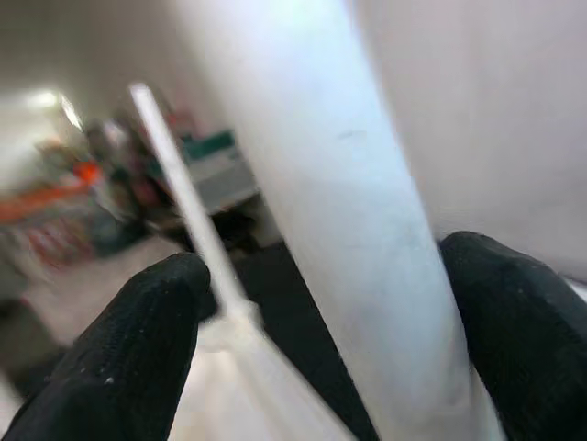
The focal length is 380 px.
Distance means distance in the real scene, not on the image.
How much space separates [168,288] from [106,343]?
0.054ft

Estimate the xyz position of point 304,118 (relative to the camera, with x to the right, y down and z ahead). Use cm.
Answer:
(0.1, -1.7, 6.3)

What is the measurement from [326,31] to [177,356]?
0.069 metres

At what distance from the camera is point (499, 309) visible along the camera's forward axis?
70 mm

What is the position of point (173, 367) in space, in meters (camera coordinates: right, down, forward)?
(-0.025, 0.030, 0.075)

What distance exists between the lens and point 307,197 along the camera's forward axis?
6.6cm

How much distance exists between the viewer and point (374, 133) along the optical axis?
6.5 cm

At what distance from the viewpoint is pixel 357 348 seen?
0.074 meters

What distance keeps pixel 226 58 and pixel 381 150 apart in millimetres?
31

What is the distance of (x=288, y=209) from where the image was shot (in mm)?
69

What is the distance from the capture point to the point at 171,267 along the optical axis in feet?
0.276

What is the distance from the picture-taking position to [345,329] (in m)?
0.074

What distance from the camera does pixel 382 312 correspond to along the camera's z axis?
70mm

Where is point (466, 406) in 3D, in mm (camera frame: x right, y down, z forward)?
(34, 38, 74)

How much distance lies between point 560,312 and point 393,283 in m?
0.027

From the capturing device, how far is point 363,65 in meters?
0.067
